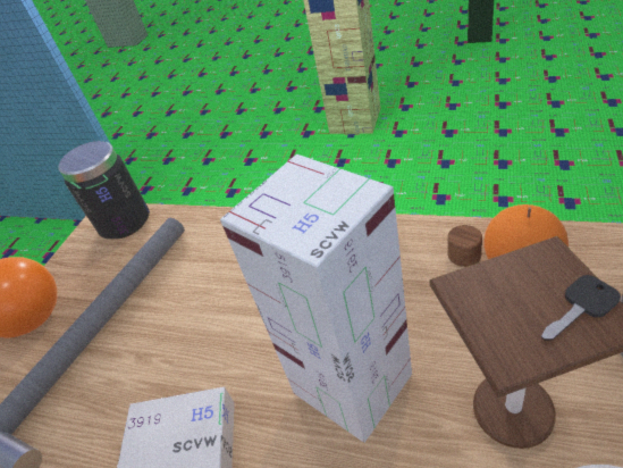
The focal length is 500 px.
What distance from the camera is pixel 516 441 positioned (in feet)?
1.176

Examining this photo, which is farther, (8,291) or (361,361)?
(8,291)

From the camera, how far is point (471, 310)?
0.970ft

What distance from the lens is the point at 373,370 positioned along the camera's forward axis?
13.81 inches

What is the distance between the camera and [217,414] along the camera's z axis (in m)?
0.396

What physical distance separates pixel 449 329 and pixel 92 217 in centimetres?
42.4

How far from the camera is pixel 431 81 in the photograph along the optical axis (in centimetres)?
226.8

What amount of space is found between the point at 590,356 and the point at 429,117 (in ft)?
6.272

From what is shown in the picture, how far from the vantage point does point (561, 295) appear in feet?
0.955

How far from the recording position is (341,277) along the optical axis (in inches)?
10.61

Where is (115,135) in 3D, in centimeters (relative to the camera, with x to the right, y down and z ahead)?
(-97.0, -48.6, 246.2)

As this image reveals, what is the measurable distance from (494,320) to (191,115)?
7.802 ft

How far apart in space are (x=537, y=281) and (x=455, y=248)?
17.5cm

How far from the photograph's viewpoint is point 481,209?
5.322ft

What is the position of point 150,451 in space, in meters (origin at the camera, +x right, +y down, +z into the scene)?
(-0.122, 0.165, 0.384)

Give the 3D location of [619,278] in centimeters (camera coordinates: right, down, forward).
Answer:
(27.7, 4.0, 44.6)

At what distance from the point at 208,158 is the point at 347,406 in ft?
6.280

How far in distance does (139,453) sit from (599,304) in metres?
0.336

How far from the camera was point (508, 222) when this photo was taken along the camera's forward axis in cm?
43.5
